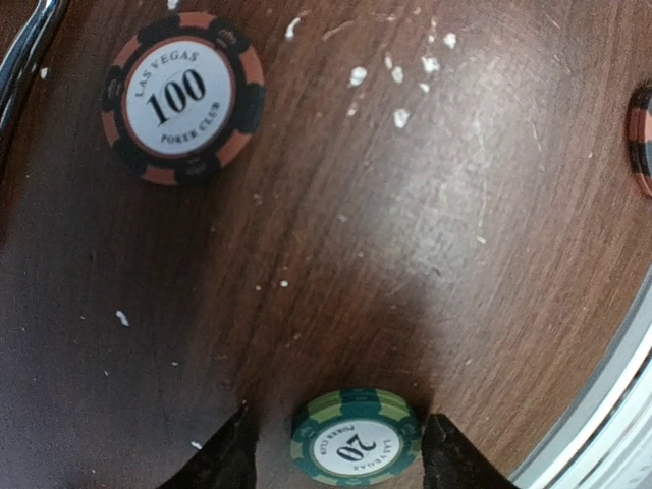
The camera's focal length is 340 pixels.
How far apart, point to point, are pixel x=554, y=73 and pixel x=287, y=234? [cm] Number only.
8.1
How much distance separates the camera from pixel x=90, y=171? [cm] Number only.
7.0
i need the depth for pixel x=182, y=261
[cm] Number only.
7.8
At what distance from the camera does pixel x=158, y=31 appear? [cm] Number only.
5.9
